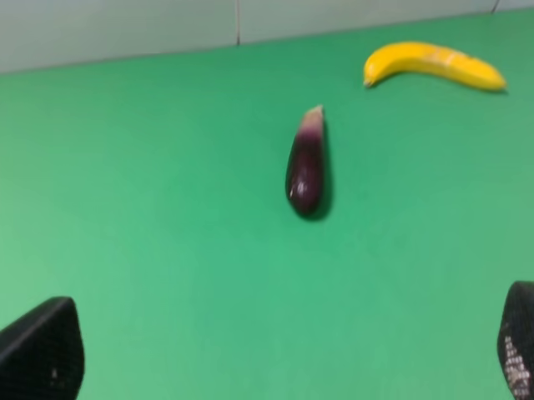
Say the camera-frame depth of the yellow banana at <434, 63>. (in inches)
Around 27 inches.
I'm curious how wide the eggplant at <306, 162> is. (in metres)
Around 0.04 metres.
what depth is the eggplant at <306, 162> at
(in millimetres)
Around 550 millimetres.
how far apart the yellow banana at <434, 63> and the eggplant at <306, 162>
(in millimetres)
Around 261 millimetres.
